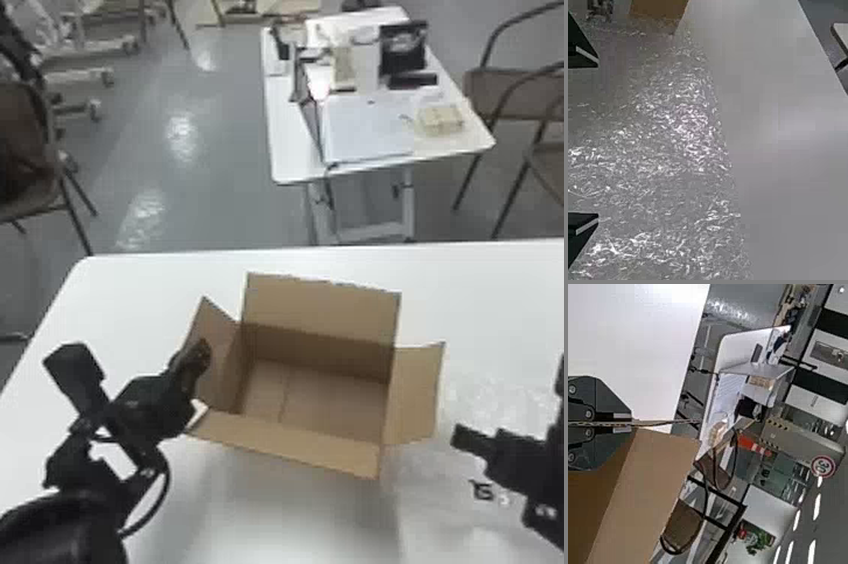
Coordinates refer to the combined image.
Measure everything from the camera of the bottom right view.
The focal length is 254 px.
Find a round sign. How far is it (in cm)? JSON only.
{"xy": [822, 465], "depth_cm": 482.9}
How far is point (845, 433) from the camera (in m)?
9.242
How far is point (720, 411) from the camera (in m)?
1.181
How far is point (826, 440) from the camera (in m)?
8.225
